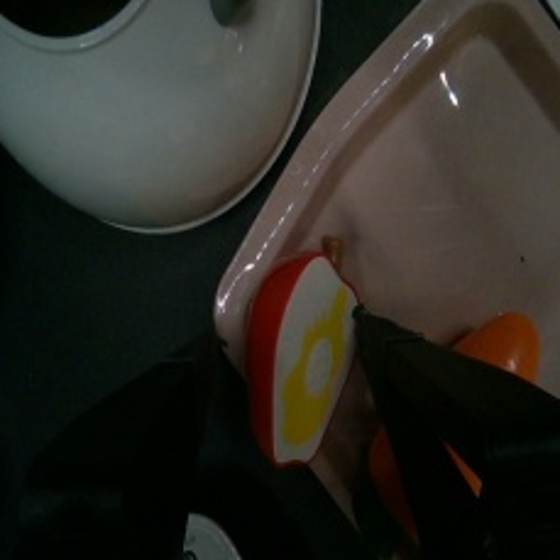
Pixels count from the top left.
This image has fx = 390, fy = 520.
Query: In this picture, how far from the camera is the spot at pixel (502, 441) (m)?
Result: 0.072m
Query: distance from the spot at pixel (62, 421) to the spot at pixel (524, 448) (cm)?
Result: 17.5cm
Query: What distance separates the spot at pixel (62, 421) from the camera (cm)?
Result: 17.0cm
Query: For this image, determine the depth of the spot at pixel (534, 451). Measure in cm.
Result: 7.2cm
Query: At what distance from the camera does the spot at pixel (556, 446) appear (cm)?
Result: 7.2cm
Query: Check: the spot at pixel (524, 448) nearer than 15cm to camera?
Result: yes
